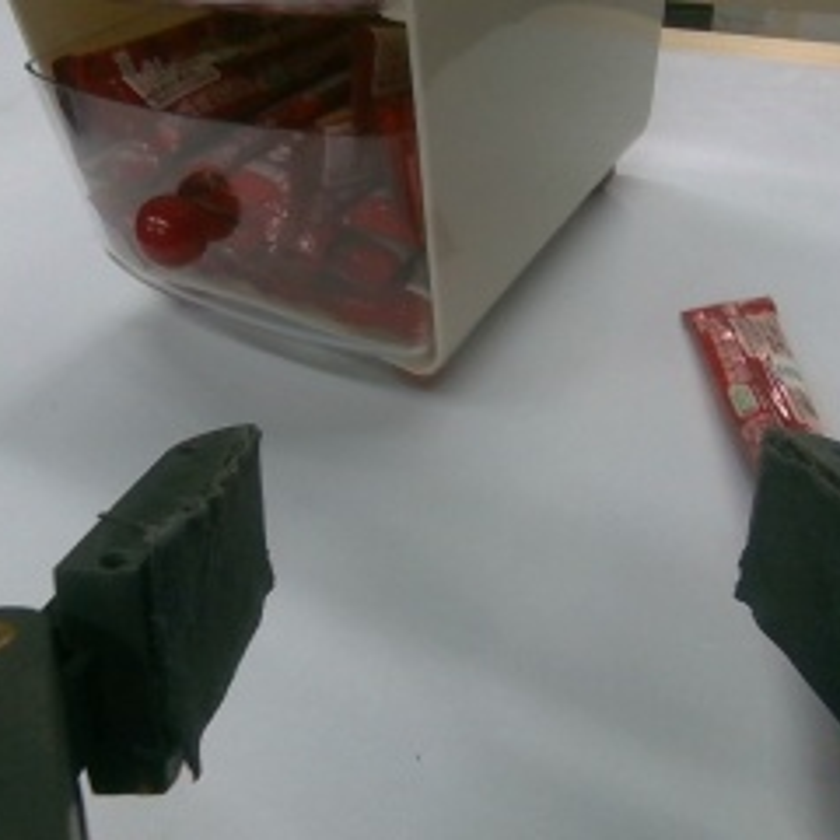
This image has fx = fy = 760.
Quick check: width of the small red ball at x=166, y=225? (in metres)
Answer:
about 0.014 metres
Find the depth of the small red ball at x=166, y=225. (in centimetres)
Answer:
about 17.8 centimetres
